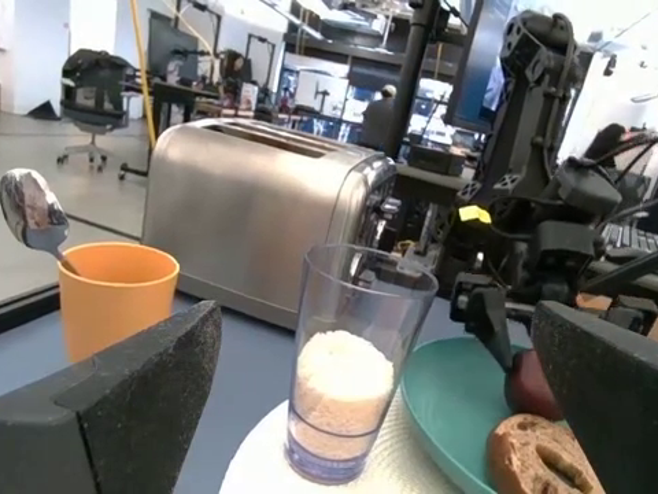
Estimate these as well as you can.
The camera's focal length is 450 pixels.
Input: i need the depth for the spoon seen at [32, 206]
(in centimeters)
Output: 28.1 cm
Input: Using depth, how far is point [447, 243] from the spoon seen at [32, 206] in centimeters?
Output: 55.9 cm
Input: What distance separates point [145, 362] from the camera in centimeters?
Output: 7.3 cm
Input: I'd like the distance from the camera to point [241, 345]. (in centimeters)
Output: 44.7 cm
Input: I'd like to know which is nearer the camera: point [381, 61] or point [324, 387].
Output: point [324, 387]
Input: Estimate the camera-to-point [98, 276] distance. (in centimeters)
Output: 33.7 cm
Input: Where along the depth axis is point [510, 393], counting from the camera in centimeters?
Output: 39.5 cm
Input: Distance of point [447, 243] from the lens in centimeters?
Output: 69.6 cm
